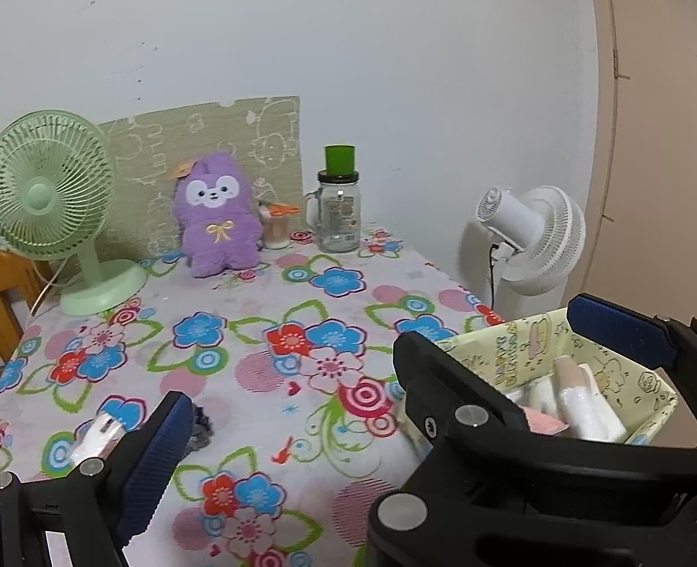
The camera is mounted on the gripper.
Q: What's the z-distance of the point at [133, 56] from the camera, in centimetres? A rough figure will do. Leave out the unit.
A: 44
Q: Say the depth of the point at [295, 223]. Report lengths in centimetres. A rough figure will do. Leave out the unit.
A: 71
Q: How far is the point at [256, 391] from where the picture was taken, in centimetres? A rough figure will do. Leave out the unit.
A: 33
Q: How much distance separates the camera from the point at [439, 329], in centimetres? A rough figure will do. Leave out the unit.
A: 43
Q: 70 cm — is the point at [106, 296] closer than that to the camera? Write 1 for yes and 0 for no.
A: 1
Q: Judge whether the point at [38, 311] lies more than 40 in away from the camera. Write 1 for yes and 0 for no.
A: 0
